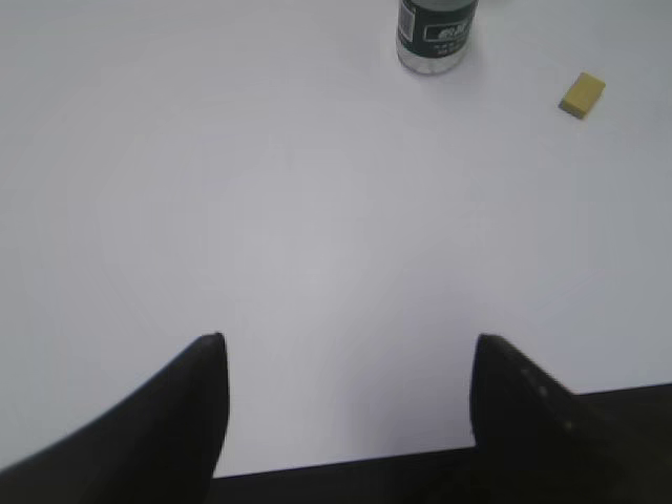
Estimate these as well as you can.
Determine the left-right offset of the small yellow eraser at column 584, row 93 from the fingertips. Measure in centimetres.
Right by 19.1 cm.
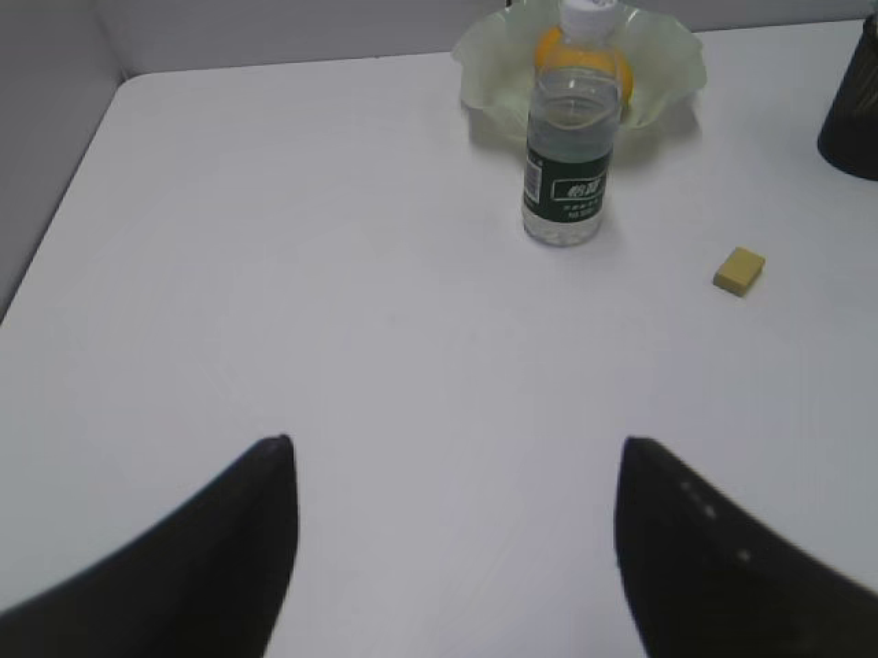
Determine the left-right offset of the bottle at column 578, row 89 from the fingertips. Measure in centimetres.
Right by 8.1 cm.
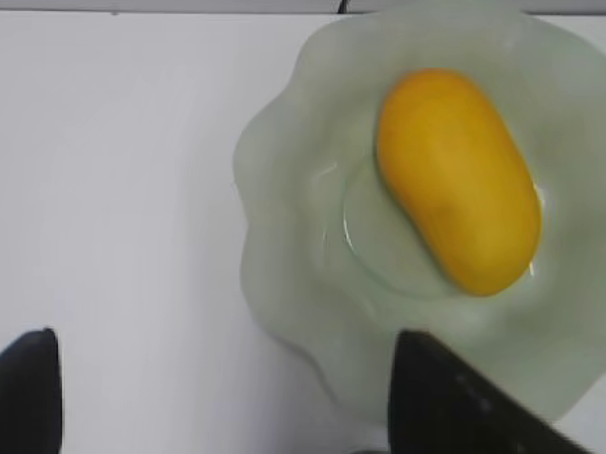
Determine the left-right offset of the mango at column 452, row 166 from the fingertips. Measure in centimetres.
Right by 11.7 cm.
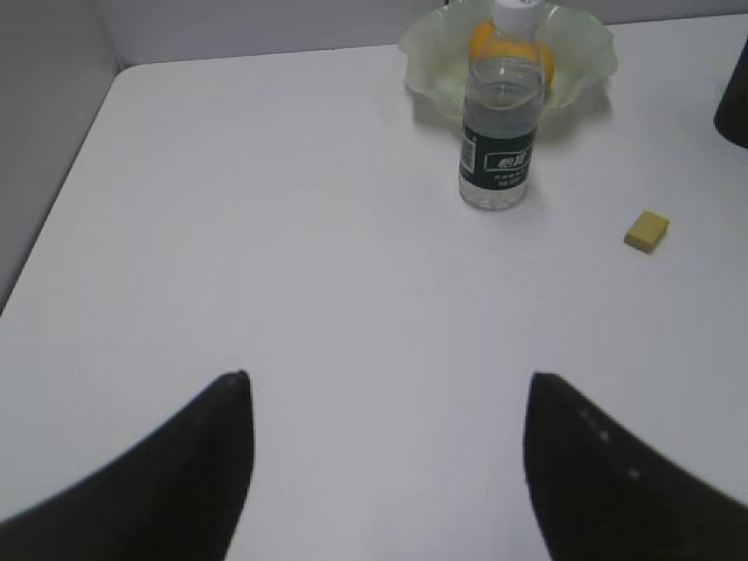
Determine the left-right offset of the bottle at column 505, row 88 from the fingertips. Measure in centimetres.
Right by 9.0 cm.
